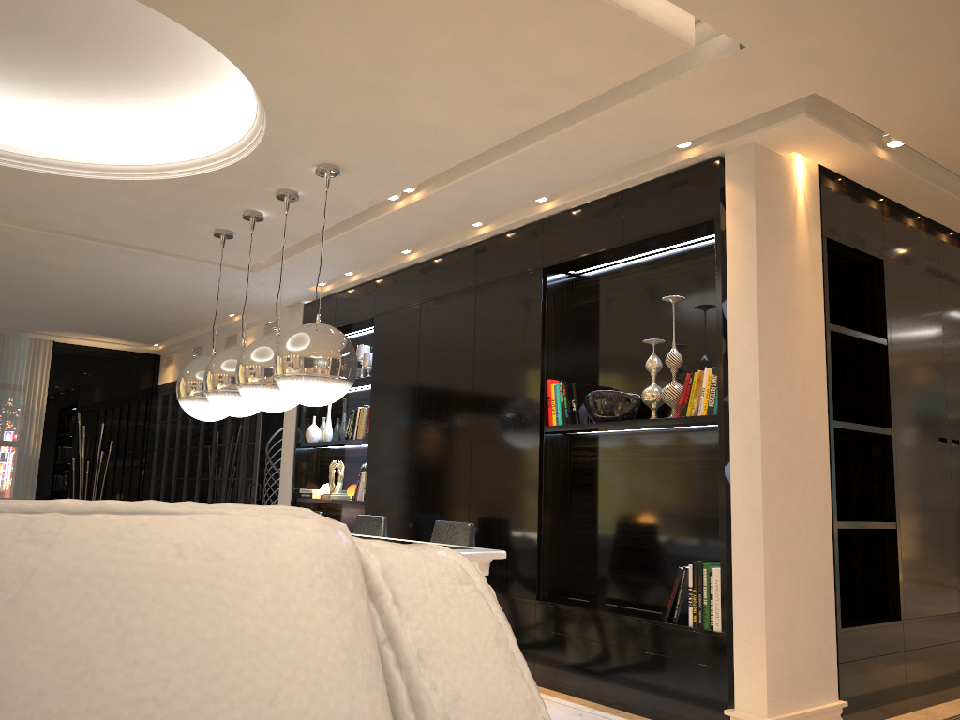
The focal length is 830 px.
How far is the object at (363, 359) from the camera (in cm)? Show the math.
Edge pixels: (364, 344), (364, 377)
Physical span ≈ 27.1 cm
Span in the image = 377 - 344 = 33 px
Depth = focal length * physical span / span in the image = 830 * 27.1 / 33 = 681.6 cm
